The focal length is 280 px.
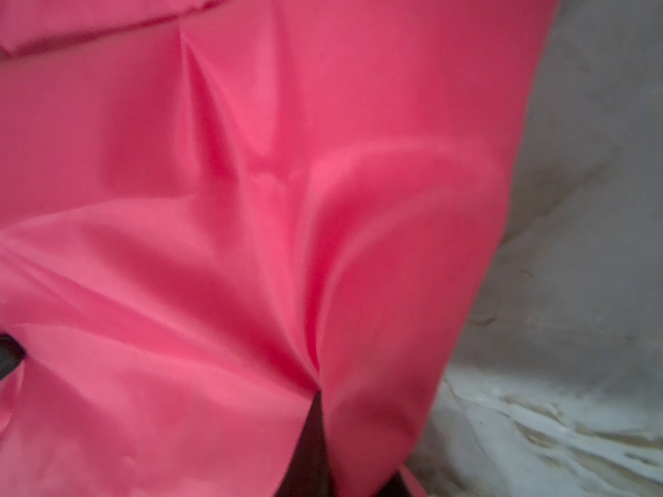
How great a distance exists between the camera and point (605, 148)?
74 mm

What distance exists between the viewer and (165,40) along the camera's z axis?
0.071 m

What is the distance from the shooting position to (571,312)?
0.286 ft

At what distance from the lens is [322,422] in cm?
7.7

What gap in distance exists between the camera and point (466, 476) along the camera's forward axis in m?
0.118

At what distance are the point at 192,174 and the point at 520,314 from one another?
0.113 m

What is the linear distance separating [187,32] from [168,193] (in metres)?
0.038

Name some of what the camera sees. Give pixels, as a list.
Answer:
- cloth (210,258)

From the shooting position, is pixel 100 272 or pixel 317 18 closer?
pixel 317 18

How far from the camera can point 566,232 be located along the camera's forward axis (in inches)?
3.24

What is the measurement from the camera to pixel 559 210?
0.268 feet

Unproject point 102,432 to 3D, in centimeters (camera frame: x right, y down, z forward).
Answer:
(-9.5, 7.1, 12.1)

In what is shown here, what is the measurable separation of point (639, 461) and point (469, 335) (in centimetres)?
6.5

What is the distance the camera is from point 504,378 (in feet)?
0.332

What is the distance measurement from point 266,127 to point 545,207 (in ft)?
0.279

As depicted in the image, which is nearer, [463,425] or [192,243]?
[192,243]

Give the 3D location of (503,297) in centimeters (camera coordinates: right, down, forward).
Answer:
(6.0, 1.6, 9.4)
